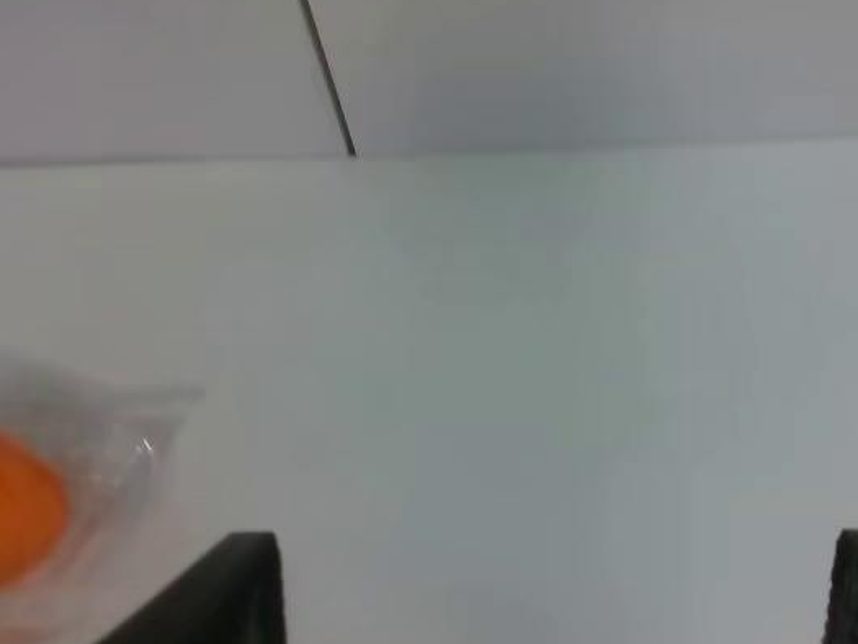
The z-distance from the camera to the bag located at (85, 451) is 0.504 m.
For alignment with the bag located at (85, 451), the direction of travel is left.
